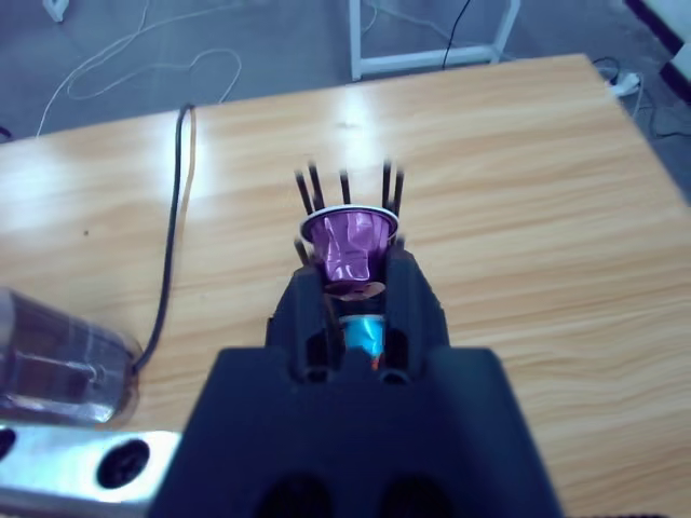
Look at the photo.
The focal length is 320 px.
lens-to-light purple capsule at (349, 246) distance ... 115 mm
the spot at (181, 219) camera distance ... 379 mm
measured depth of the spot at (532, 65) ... 466 mm
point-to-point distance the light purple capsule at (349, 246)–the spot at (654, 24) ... 2851 mm
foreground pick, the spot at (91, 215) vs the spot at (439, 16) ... the spot at (91, 215)
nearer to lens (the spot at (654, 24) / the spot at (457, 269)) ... the spot at (457, 269)
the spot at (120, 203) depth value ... 393 mm
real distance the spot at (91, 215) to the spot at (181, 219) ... 118 mm
